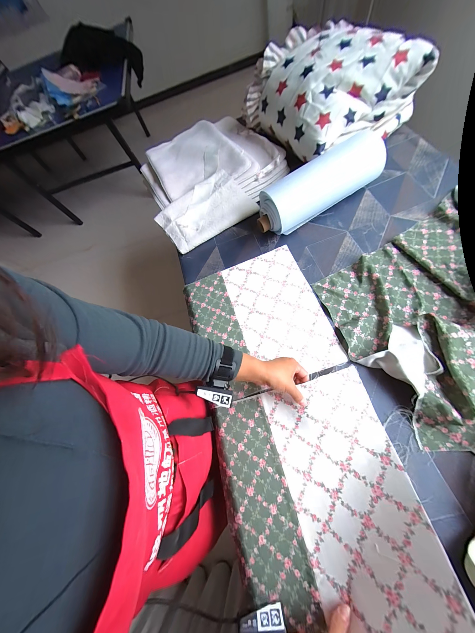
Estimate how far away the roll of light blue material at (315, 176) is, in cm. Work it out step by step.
Endpoints: (259, 222), (384, 142)
True size ≈ 42.2 cm
Apparent size = √((384 − 259)² + (222 − 142)²) = 148 px
Focal length ≈ 210 px
Depth = focal length × true size ÷ apparent size = 210 × 42.2 ÷ 148 = 59.9 cm
